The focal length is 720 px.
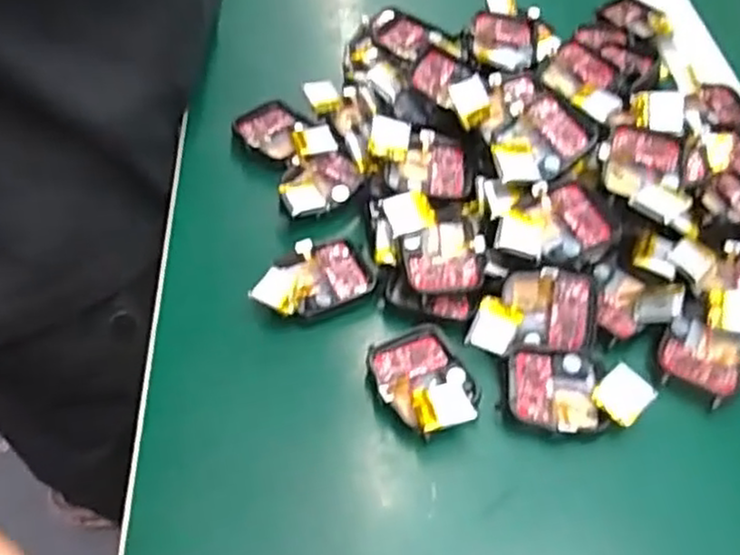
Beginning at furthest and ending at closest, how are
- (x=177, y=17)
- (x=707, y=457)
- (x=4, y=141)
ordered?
(x=177, y=17) → (x=4, y=141) → (x=707, y=457)

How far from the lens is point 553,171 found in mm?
332

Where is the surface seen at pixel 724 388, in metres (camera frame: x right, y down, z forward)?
(0.149, 0.047, 0.303)

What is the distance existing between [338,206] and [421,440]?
128 millimetres

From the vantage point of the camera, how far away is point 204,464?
0.283 meters

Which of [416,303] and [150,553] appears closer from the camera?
[150,553]

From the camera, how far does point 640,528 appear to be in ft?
0.892

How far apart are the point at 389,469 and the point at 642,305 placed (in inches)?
5.33

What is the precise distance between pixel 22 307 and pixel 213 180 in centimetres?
11.6

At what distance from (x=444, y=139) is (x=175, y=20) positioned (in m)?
0.150

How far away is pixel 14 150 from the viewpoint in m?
0.336

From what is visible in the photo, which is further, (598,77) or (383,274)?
(598,77)

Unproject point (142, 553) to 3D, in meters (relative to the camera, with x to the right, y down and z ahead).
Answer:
(-0.082, 0.100, 0.260)

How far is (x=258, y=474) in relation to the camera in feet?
0.920

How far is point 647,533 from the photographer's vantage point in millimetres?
270

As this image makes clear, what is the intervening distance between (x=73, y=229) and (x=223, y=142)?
0.294ft

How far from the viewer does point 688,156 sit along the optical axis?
0.337 m

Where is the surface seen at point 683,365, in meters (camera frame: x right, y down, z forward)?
(0.134, 0.037, 0.309)

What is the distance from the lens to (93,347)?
1.269ft

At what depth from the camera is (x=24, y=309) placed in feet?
1.203

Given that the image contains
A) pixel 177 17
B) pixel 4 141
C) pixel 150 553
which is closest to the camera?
pixel 150 553

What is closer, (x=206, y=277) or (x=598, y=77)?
(x=206, y=277)

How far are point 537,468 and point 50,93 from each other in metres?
0.270
